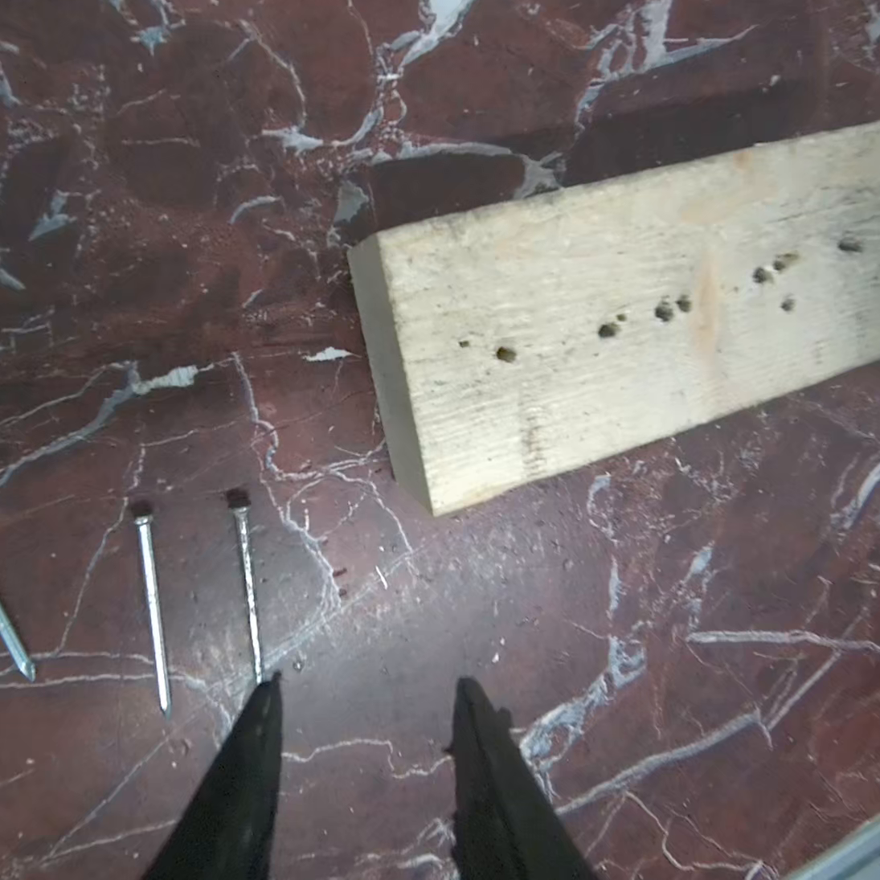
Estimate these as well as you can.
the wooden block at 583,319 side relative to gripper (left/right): right
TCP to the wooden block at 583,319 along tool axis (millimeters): 97
